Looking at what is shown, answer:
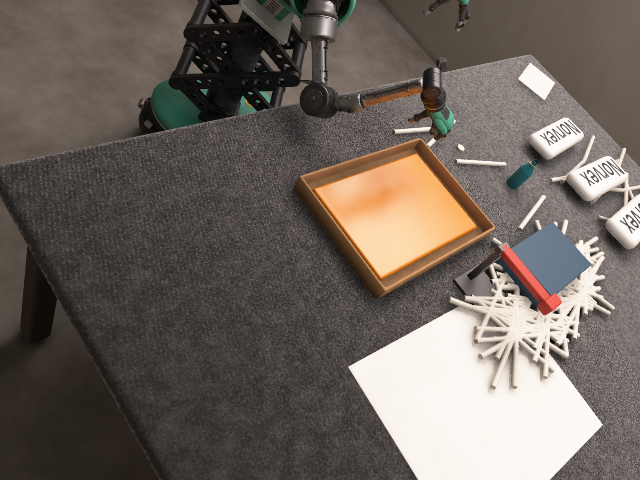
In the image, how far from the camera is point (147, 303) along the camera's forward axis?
3.856 ft

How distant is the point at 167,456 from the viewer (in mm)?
1026

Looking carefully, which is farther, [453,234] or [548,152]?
[548,152]

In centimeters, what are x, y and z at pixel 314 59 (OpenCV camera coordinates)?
(-1.6, -51.5, 162.9)

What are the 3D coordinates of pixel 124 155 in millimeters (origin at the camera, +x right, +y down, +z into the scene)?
(-467, -202, 1362)

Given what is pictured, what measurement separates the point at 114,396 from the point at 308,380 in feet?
1.30

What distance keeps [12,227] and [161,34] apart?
4.345ft

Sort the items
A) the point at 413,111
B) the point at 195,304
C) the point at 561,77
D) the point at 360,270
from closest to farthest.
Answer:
the point at 195,304 → the point at 360,270 → the point at 413,111 → the point at 561,77

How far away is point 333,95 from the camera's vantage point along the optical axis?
1628 millimetres

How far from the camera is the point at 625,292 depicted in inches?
76.68

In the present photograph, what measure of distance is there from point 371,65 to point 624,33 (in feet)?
4.46

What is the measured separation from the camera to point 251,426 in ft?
3.69

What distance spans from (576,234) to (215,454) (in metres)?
1.52

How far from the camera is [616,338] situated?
1783 mm

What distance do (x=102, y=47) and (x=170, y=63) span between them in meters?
0.30

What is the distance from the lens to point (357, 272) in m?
1.46

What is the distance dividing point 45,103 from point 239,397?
1676 millimetres

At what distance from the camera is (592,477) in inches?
56.11

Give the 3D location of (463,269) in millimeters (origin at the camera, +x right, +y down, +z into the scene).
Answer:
(416, 86, 1656)

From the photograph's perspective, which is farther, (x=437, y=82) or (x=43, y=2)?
(x=43, y=2)

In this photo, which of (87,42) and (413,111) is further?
(87,42)

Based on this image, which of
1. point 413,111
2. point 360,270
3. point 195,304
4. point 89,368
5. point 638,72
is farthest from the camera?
point 638,72

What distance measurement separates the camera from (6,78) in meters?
2.24
